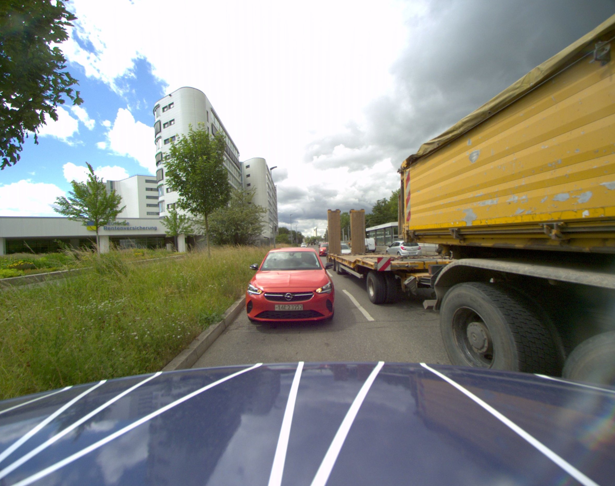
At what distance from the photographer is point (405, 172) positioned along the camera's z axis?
3.32 meters

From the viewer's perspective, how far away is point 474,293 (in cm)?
284

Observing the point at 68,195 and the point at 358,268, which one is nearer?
the point at 358,268

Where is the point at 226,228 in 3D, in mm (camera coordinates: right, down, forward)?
(-6533, -1135, 19086)

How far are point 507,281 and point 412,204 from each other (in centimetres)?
147

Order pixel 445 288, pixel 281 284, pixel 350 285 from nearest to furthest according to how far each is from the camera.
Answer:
pixel 445 288
pixel 281 284
pixel 350 285

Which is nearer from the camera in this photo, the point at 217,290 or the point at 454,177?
the point at 454,177

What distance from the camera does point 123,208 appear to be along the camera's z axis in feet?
55.0

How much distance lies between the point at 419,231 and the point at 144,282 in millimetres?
6391

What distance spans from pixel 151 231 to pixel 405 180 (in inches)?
1588

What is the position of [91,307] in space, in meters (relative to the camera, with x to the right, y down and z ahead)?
(-4.60, 1.39, 4.93)

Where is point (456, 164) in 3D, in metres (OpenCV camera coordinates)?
(1.44, -0.75, 2.31)

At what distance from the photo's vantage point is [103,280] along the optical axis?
624 cm

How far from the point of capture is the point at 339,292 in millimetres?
7799

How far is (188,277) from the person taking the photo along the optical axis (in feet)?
22.9

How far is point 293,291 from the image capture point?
4.17 m

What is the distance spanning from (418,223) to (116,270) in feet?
24.1

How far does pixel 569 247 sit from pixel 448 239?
1121mm

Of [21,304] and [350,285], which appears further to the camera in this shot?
[350,285]

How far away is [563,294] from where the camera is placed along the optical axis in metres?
1.66

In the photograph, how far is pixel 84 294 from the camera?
5293 millimetres

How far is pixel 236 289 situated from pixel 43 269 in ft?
41.9

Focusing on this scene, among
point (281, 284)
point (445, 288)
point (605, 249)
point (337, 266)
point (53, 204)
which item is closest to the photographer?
point (605, 249)
